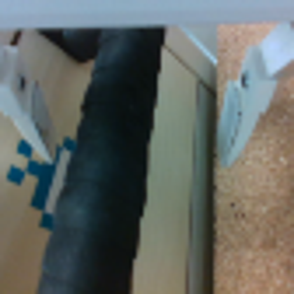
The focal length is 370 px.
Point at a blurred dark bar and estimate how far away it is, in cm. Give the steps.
Pixel: (113, 159)
Opposite edges: (72, 157), (145, 166)
Size in the image = √((145 − 72)² + (166 − 157)²) = 74 px
Actual size ≈ 2.7 cm
Depth = focal length × actual size ÷ size in the image = 370 × 2.7 ÷ 74 = 13.5 cm
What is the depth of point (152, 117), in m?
0.16
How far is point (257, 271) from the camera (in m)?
0.24
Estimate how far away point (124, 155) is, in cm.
13.6
